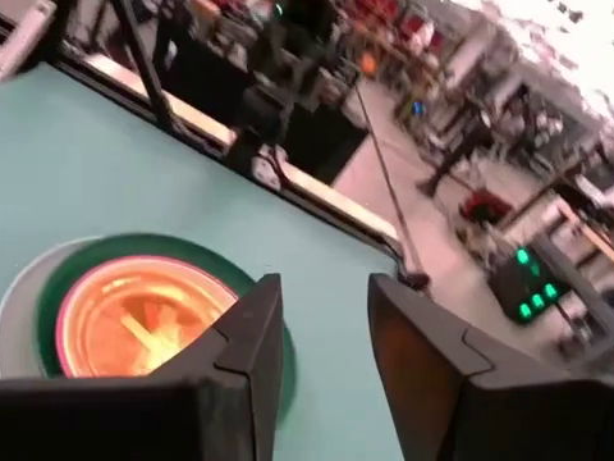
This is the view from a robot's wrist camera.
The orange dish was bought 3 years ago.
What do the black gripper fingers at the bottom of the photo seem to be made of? Hard plastic
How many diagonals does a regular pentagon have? A regular pentagon has five diagonals.
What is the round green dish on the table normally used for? Holding or serving food
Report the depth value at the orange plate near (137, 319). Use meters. Approx. 0.392 m.
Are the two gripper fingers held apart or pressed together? The gripper fingers are held apart, with a gap between them.
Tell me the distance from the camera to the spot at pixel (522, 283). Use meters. Approx. 3.631 m.
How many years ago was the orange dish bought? 3 years
